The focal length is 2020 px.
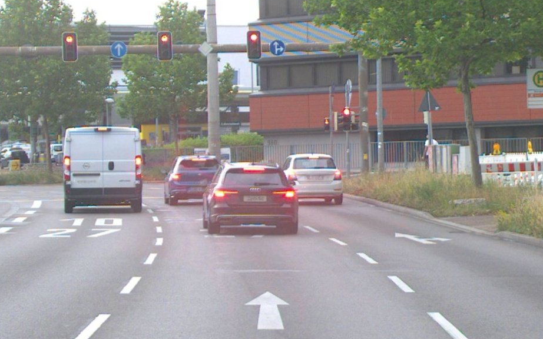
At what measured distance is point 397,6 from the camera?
50.1 metres

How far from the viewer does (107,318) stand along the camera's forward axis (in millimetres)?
19828

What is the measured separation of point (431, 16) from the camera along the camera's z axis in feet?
162

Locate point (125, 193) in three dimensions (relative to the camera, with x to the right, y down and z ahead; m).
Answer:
(-3.77, 0.63, 52.18)

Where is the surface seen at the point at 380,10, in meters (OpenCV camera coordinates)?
(2.76, -4.00, 51.00)

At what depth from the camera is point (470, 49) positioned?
4884 centimetres

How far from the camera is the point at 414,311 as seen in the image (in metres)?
21.0

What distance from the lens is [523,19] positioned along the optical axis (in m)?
55.7

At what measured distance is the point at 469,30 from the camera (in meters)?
51.4

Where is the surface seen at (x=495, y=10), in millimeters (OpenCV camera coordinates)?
(5503, -3891, 49512)

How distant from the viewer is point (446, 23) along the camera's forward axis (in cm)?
5011

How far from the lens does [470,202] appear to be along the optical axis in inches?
1926
